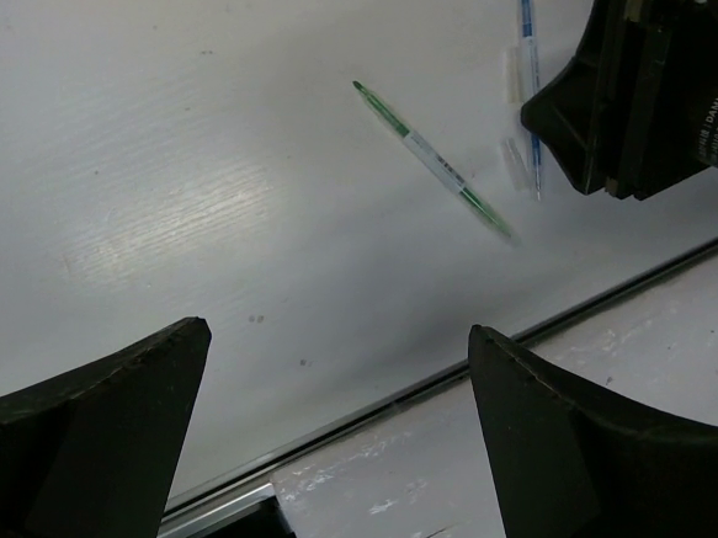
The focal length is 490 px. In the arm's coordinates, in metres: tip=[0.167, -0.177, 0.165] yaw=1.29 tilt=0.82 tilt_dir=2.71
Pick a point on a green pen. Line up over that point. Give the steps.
Green pen: at (435, 163)
Going straight down, the gripper lands at: (308, 285)
Gap right in the image: about 0.079 m
Gap up in the image: about 0.077 m
Image right, in the arm's axes = (cos(yaw), sin(yaw)) = (cos(1.29), sin(1.29)) = (0.277, 0.961)
Image up, in the arm's axes = (-sin(yaw), cos(yaw)) = (-0.961, 0.277)
Move = gap right * image right + gap up * image up = 0.079 * (0.277, 0.961) + 0.077 * (-0.961, 0.277) = (-0.052, 0.097) m
Target = tip + move = (0.167, -0.177) + (-0.052, 0.097) = (0.115, -0.080) m
Length of the move = sqrt((-0.052)^2 + 0.097^2) = 0.110 m
Lined up already (within 0.02 m)? 0.110 >= 0.02, so no
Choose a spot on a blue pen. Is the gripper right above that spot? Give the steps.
Blue pen: at (528, 53)
Going straight down, the gripper lands at: (308, 285)
Gap right in the image: about 0.139 m
Gap up in the image: about 0.146 m
Image right, in the arm's axes = (cos(yaw), sin(yaw)) = (cos(1.29), sin(1.29)) = (0.277, 0.961)
Image up, in the arm's axes = (-sin(yaw), cos(yaw)) = (-0.961, 0.277)
Move = gap right * image right + gap up * image up = 0.139 * (0.277, 0.961) + 0.146 * (-0.961, 0.277) = (-0.102, 0.174) m
Target = tip + move = (0.167, -0.177) + (-0.102, 0.174) = (0.065, -0.003) m
Length of the move = sqrt((-0.102)^2 + 0.174^2) = 0.202 m
Lined up (within 0.02 m)? 0.202 >= 0.02, so no
